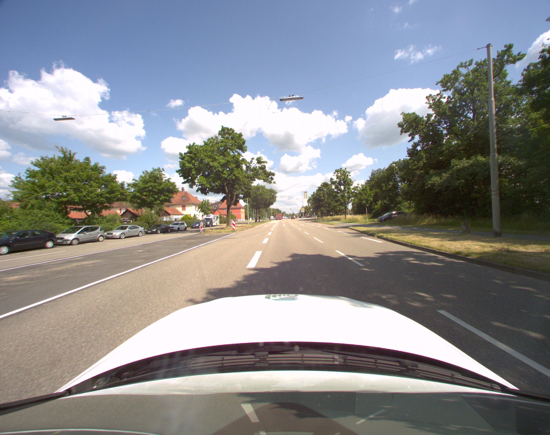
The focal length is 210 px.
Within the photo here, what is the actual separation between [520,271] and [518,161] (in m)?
19.0

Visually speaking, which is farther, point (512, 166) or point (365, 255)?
point (512, 166)

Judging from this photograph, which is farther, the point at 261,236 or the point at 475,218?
the point at 475,218

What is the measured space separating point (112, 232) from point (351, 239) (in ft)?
78.0

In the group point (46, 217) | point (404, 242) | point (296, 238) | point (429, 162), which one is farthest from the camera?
point (429, 162)

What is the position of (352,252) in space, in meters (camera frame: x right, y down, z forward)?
(3.12, 1.50, 8.70)

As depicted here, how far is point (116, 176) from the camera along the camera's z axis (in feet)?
80.3

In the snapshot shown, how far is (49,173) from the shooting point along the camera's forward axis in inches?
791

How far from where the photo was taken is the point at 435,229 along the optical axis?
16.0 m

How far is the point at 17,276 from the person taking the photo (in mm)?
6035

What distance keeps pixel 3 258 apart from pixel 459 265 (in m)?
21.0

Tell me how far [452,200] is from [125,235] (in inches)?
1416

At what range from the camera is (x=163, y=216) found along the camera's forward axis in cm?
5415

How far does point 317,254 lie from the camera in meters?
8.30

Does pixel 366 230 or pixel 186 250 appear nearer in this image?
pixel 186 250

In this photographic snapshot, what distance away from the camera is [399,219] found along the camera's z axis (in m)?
27.0

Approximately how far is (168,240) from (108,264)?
30.5ft

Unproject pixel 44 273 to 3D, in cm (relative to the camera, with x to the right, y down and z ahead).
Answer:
(-726, 175, 637)

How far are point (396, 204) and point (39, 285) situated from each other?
5431 cm

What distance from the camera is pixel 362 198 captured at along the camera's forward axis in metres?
37.1

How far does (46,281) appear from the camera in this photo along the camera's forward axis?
530cm

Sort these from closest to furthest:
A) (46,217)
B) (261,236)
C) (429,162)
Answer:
(261,236) → (46,217) → (429,162)

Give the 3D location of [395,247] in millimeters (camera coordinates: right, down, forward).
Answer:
(5622, 1467, 9904)
